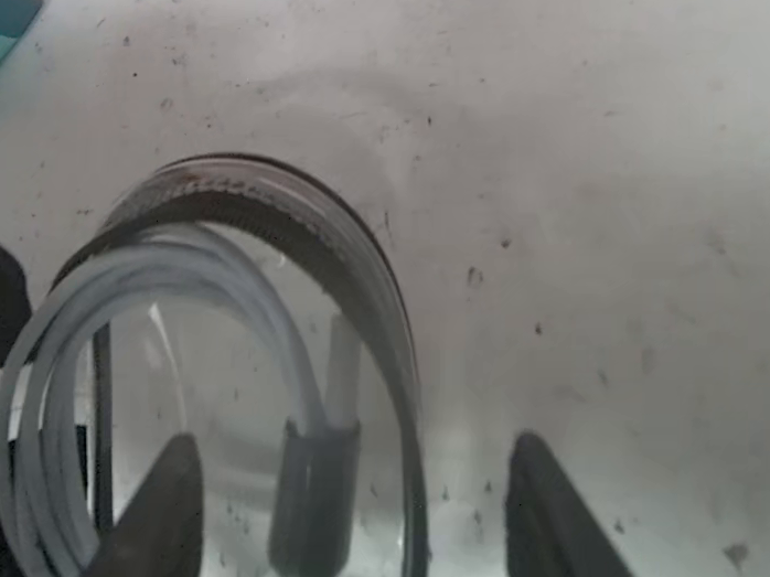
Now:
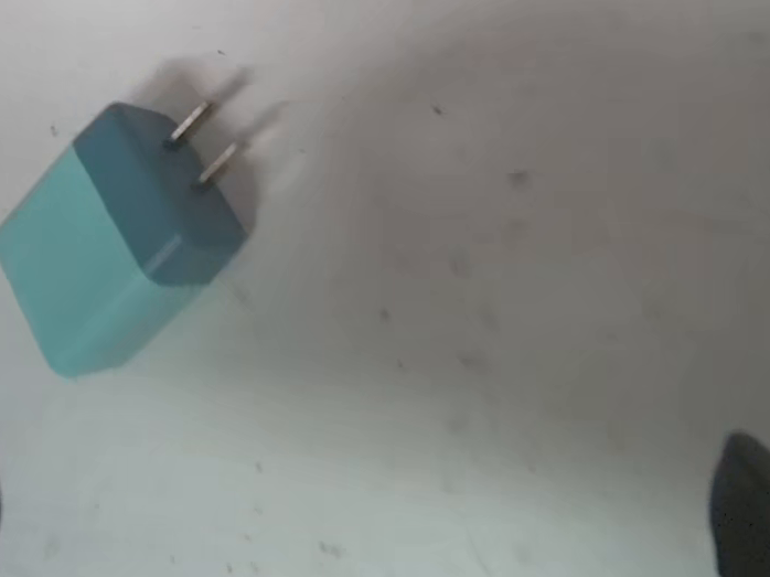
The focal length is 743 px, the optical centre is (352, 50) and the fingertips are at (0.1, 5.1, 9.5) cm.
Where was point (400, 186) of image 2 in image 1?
out of view
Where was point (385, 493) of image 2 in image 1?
[120, 163]
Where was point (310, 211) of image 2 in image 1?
out of view
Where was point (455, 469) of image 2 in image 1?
[162, 136]
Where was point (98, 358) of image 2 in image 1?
out of view
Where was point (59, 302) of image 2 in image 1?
out of view
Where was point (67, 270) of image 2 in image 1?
out of view
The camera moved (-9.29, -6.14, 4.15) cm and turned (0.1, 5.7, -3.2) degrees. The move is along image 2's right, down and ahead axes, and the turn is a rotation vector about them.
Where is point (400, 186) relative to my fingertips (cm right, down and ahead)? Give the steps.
In image 1: out of view, so can't triangulate
Depth: about 17.1 cm
Right of the camera: about 1.1 cm
Down from the camera: about 2.9 cm
Offset = (right, down, depth) - fingertips = (1.1, 2.9, 17.1) - (0.1, 5.1, 9.5) = (1.0, -2.2, 7.6) cm
Between the fingers? no
